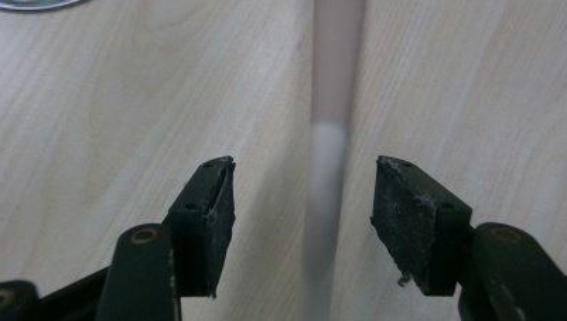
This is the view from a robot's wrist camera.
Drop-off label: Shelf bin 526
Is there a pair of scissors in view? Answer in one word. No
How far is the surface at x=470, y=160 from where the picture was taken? Looking through the camera, the surface at x=470, y=160 is about 13.8 cm away.
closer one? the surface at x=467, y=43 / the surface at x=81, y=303 In this photo, of the surface at x=467, y=43 and the surface at x=81, y=303, the one closer to the camera is the surface at x=81, y=303.
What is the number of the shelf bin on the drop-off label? Bin 526
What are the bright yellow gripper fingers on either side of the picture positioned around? The gripper fingers are black, not yellow, and they are on either side of a slender rod.
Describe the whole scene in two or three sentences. A slender two-toned rod, pinkish-brown at the top and pale grey lower down, runs between two worn black gripper fingers. Behind it is a light surface with a wood-grain pattern. The edge of something shiny and curved shows in the top left corner.
